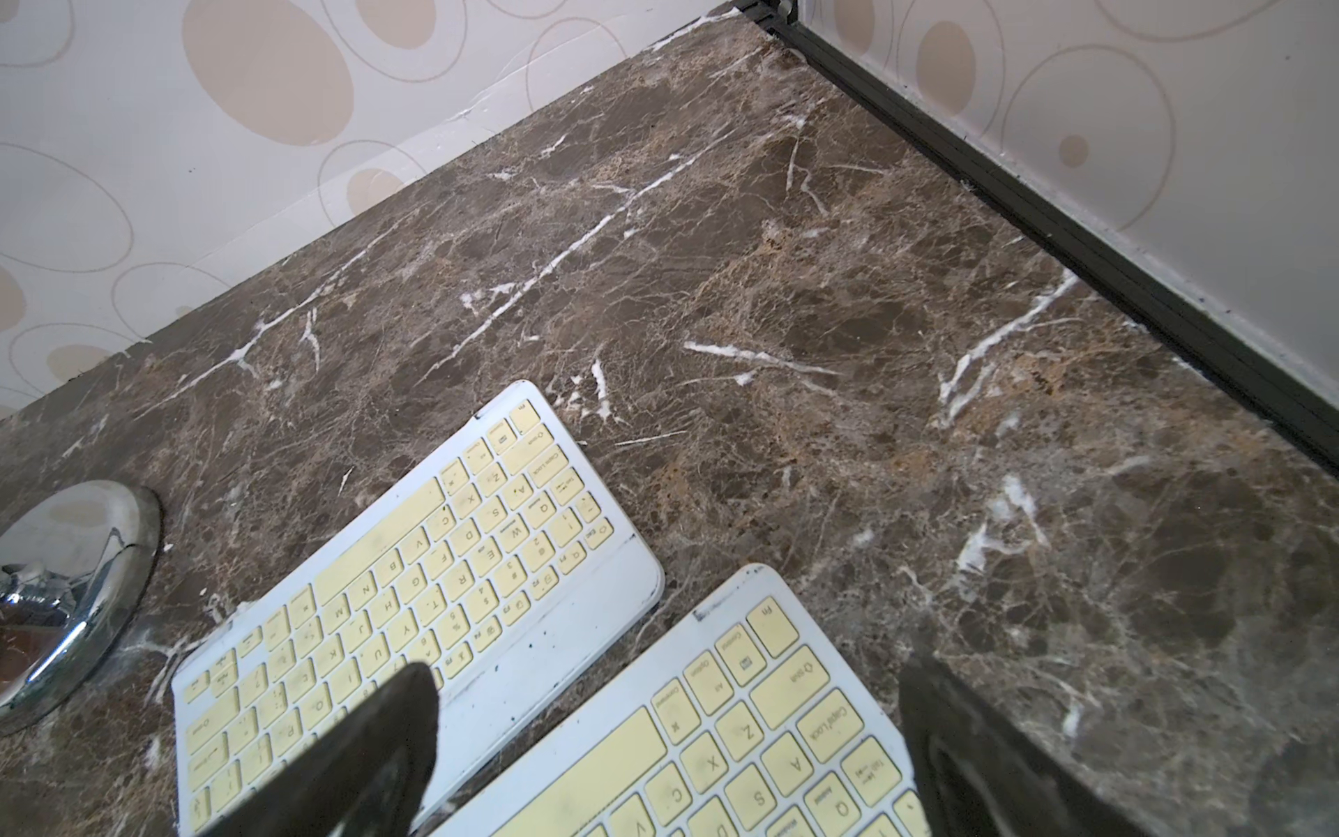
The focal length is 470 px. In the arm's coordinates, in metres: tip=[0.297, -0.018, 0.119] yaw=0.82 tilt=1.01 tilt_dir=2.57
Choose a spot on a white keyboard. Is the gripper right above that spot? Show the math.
White keyboard: at (495, 570)
Where the gripper would land: (742, 692)
Offset right in the picture ≈ -0.119 m
Offset up in the picture ≈ 0.049 m
Picture right, in the arm's axes = (cos(yaw), sin(yaw)) = (cos(0.82), sin(0.82)) = (0.682, 0.731)
Picture up, in the arm's axes = (-sin(yaw), cos(yaw)) = (-0.731, 0.682)
Move = offset right × picture right + offset up × picture up = -0.119 × (0.682, 0.731) + 0.049 × (-0.731, 0.682) = (-0.117, -0.054) m
Goal = tip + move = (0.297, -0.018) + (-0.117, -0.054) = (0.180, -0.072) m
Length of the move = √((-0.117)² + (-0.054)²) = 0.129 m
Lined up (within 0.02 m)? 0.129 ≥ 0.02, so no
